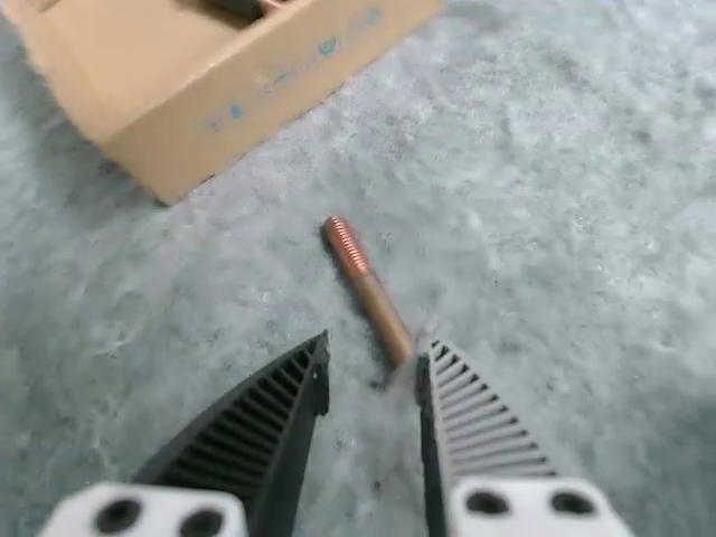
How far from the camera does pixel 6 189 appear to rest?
23.7 centimetres

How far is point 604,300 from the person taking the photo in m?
0.179

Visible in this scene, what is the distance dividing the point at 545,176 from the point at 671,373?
0.271ft

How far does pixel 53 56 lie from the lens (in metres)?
0.205

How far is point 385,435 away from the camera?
6.87 inches

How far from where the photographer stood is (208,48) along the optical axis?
245 mm

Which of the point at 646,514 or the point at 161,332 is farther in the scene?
the point at 161,332

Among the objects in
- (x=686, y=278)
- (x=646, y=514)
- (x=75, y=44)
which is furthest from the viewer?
(x=75, y=44)

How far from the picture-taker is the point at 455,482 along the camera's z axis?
7.9 cm

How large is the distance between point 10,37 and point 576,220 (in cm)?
30.4

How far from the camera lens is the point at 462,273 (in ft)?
0.621

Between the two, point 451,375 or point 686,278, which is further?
point 686,278

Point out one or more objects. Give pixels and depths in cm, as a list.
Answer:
- cardboard box (224,101): 19.0 cm
- copper bolt (367,291): 18.8 cm

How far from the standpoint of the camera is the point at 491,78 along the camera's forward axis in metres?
0.215

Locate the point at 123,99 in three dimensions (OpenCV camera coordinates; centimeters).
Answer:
(-11.2, -8.1, 24.3)

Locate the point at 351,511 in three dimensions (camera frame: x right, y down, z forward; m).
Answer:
(-0.002, 0.081, 0.168)

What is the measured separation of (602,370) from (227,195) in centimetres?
16.0

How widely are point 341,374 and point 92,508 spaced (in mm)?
117
